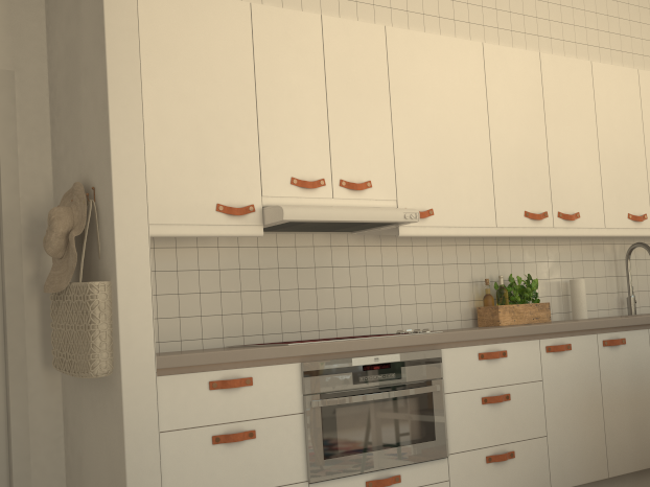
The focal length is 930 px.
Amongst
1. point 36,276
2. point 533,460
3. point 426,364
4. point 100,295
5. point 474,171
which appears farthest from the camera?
point 474,171

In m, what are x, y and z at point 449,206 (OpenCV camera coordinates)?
(0.58, -0.17, 4.29)

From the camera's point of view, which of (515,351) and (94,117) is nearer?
(94,117)

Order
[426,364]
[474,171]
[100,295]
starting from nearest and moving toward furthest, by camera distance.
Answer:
1. [100,295]
2. [426,364]
3. [474,171]

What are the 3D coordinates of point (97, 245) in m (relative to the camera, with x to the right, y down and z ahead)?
(-0.78, 0.01, 3.24)

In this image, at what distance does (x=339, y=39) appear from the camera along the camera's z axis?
4044mm

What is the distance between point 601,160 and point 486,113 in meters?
0.85

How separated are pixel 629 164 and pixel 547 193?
71cm

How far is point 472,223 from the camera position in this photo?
4.36m

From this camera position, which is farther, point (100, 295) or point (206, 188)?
point (206, 188)

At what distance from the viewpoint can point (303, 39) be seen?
3.94 metres

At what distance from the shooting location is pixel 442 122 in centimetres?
432

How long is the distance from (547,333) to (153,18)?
2.22m

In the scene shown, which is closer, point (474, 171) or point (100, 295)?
point (100, 295)

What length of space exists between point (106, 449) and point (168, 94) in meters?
1.33

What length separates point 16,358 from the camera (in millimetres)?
3484

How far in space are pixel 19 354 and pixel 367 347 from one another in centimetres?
130

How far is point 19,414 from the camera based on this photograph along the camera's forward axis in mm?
3469

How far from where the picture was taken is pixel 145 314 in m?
3.13

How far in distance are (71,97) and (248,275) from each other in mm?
1076

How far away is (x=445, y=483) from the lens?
3.82 m

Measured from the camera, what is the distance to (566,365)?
4292 mm

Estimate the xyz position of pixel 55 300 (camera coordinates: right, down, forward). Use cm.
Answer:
(-95, 20, 337)
